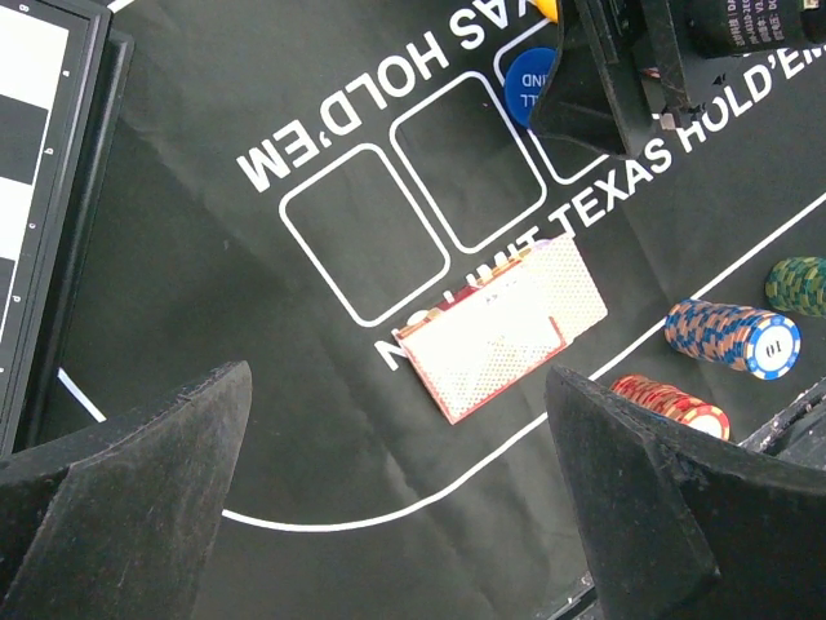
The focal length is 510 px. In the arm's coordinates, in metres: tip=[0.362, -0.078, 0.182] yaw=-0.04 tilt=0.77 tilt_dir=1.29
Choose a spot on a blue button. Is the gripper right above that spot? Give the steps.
Blue button: pixel (529, 71)
Where the gripper would land: (337, 308)
Gap right in the image ≈ 0.118 m
Gap up in the image ≈ 0.145 m
Image right, in the arm's axes = (cos(yaw), sin(yaw)) = (cos(-0.04), sin(-0.04)) = (0.999, -0.040)
Image up, in the arm's axes = (-sin(yaw), cos(yaw)) = (0.040, 0.999)
Move = gap right * image right + gap up * image up = 0.118 * (0.999, -0.040) + 0.145 * (0.040, 0.999) = (0.124, 0.140) m
Goal = tip + move = (0.362, -0.078) + (0.124, 0.140) = (0.486, 0.062) m
Distance to move = sqrt(0.124^2 + 0.140^2) = 0.187 m
Lined up (within 0.02 m)? 0.187 >= 0.02, so no
